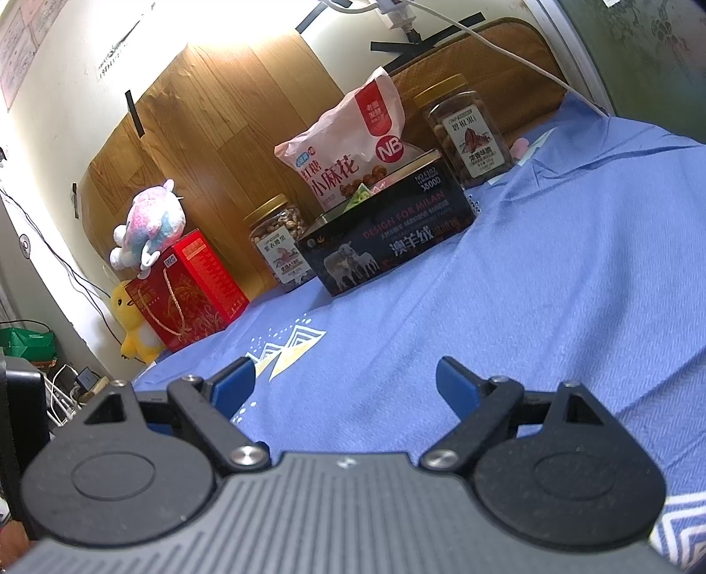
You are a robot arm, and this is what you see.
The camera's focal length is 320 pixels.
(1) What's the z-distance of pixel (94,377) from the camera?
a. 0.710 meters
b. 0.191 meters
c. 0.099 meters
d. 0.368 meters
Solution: a.
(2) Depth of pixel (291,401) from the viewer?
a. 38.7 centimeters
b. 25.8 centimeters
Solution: b.
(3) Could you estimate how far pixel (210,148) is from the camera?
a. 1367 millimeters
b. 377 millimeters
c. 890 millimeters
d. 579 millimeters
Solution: d.
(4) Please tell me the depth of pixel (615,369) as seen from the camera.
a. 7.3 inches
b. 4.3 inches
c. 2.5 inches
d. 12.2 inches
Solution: b.
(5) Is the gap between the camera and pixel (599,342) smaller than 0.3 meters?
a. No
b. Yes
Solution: b.
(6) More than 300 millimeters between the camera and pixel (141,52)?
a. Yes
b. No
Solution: a.
